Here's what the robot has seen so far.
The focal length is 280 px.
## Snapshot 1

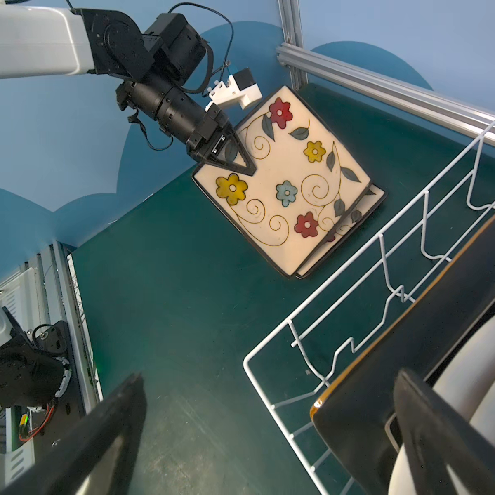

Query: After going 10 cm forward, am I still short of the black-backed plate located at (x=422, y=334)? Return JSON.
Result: {"estimate": false}
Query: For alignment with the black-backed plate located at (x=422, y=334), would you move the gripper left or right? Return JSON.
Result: {"estimate": "right"}
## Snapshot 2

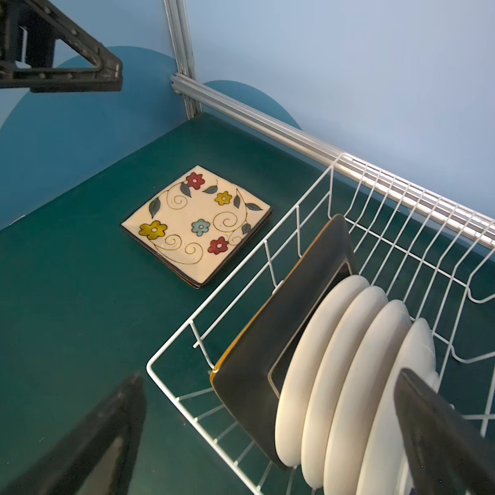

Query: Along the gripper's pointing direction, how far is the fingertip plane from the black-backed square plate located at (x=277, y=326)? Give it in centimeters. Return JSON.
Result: {"estimate_cm": 11}
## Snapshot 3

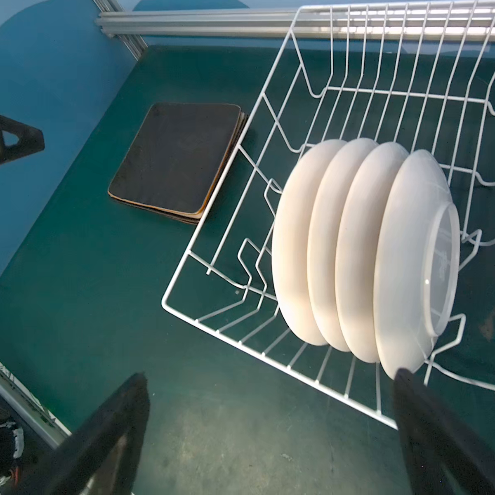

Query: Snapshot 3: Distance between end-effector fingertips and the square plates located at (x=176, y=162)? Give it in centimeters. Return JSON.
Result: {"estimate_cm": 44}
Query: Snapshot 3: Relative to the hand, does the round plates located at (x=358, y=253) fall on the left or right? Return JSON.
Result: {"estimate": "right"}
